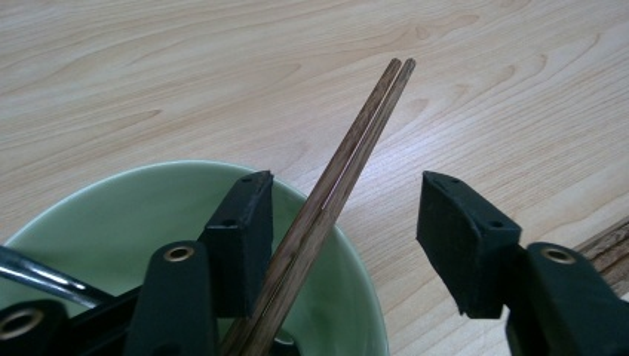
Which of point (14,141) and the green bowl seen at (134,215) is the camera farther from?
point (14,141)
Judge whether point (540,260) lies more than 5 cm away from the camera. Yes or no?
yes
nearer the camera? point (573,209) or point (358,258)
point (358,258)
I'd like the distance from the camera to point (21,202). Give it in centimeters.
17.0 cm
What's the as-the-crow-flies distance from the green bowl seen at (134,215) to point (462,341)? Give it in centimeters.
15.7 cm
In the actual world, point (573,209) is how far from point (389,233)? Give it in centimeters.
11.6 cm
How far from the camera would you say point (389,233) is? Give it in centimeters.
17.8 cm
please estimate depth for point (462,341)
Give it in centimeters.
15.6 cm
